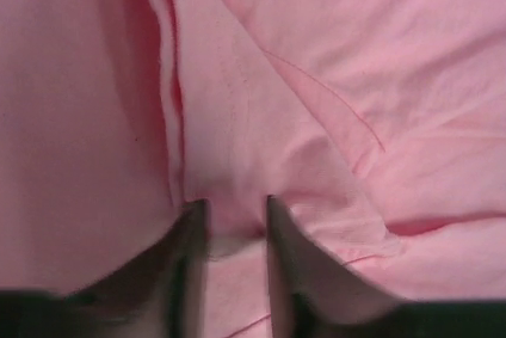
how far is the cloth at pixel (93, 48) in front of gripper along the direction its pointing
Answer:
About 3.3 centimetres
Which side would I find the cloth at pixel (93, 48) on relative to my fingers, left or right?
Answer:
Left
